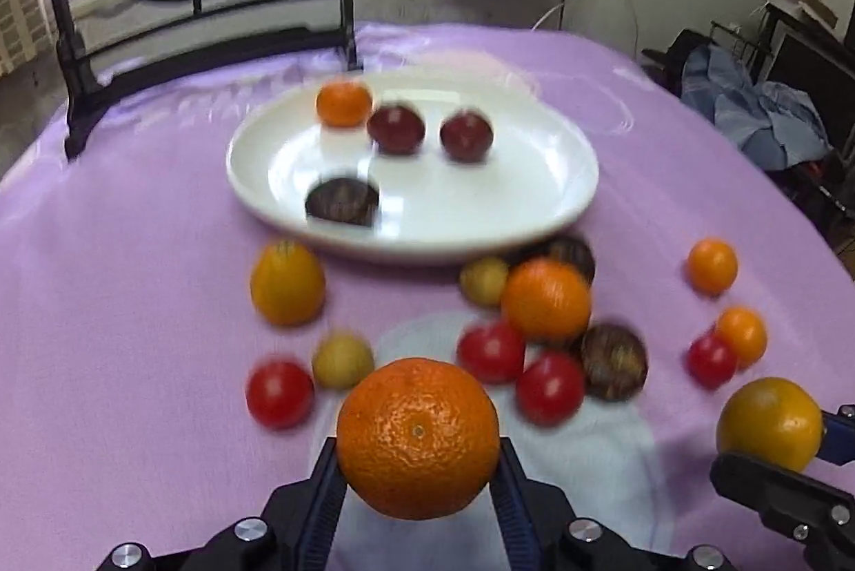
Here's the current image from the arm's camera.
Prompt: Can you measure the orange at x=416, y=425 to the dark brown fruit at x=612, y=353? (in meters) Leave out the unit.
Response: 0.125

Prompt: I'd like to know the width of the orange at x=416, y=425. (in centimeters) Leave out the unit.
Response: 4.2

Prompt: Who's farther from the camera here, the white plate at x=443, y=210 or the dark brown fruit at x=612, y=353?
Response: white plate

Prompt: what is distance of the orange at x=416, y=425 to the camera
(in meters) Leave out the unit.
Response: 0.100

